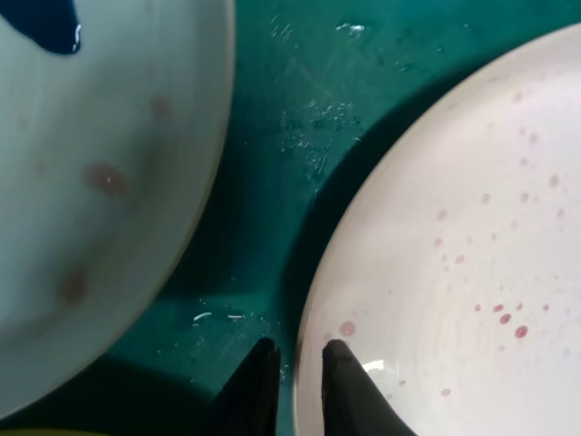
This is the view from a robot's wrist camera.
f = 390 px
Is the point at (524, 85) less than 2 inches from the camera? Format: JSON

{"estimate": false}

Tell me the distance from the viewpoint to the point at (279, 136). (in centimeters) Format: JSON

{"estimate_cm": 10.7}

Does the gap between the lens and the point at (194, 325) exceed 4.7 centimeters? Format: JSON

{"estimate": true}

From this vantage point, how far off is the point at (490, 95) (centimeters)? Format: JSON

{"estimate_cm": 10.3}

